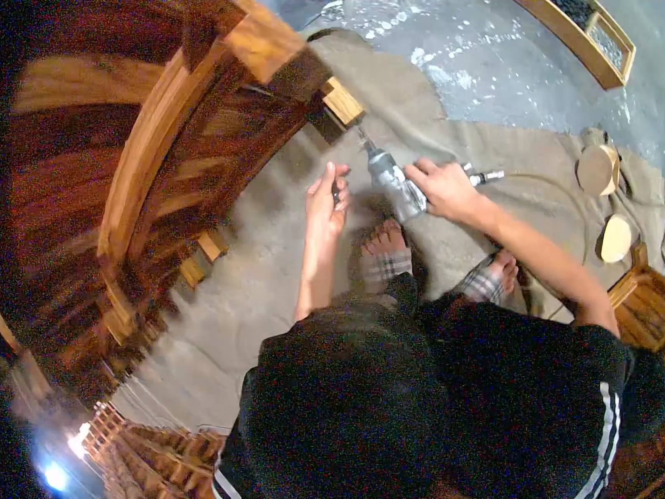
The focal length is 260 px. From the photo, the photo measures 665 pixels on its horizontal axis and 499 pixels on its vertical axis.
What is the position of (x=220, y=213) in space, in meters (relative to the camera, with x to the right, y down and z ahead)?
(-0.280, -0.086, 0.585)

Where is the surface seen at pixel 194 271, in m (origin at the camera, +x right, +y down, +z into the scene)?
(-0.400, 0.066, 0.661)

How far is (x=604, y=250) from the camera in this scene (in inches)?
13.78

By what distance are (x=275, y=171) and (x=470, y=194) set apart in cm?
39.4

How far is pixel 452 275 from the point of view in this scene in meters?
0.51

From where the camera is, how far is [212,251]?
622 mm

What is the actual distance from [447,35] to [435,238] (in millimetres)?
445

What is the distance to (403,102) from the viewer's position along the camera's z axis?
0.42m

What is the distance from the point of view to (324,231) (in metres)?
0.40

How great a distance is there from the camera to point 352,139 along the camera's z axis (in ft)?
1.54

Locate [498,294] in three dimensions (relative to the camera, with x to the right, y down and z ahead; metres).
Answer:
(0.337, 0.096, 0.439)

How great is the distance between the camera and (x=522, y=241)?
289mm

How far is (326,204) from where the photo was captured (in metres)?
0.41

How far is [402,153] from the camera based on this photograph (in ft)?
1.46
